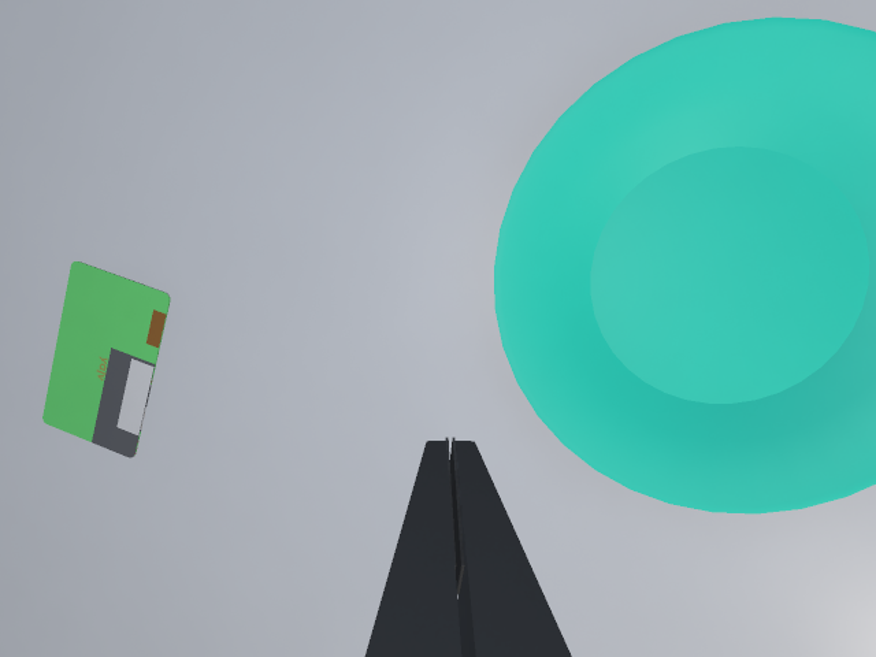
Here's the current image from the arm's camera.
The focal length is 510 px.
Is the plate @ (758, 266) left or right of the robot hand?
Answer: Looks like right.
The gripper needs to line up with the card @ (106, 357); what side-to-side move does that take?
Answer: 6.2 inches left.
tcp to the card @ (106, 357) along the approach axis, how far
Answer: 4.3 inches forward.
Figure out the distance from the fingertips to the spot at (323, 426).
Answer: Approximately 5.0 inches.
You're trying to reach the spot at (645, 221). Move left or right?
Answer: Hmm, right.
